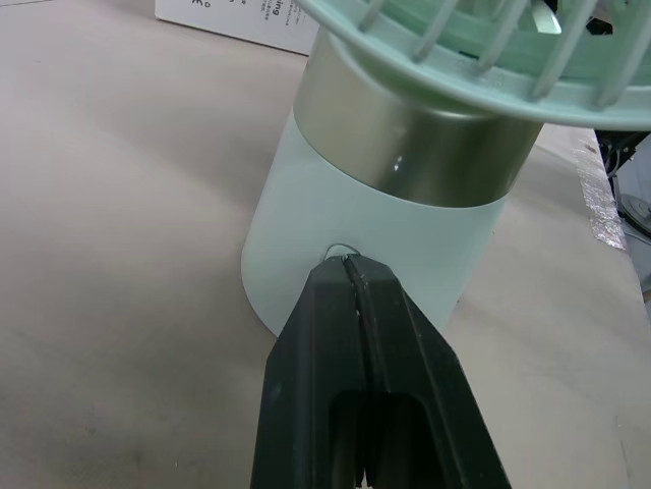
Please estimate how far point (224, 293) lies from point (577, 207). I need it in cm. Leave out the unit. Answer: 24.5
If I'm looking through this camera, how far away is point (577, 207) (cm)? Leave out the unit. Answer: 26.3
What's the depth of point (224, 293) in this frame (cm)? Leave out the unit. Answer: 12.7
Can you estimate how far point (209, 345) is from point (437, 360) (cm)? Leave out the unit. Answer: 7.2
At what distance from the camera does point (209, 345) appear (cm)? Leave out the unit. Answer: 11.3
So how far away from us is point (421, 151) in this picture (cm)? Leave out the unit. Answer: 8.6
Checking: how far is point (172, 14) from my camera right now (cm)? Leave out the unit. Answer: 25.3
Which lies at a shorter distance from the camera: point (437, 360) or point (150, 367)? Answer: point (437, 360)
